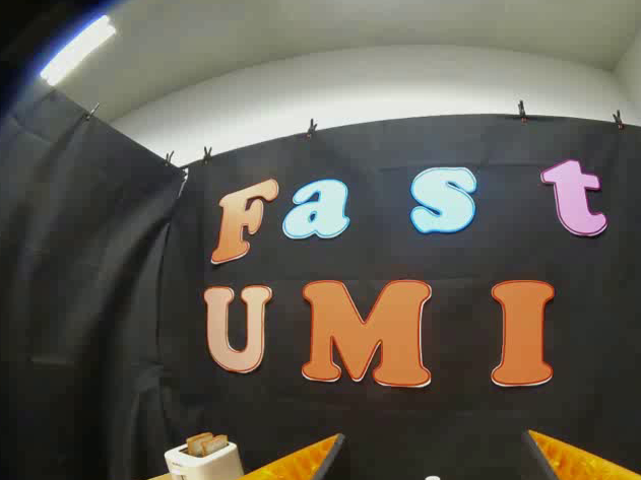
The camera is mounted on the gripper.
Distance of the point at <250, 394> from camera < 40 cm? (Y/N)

N.

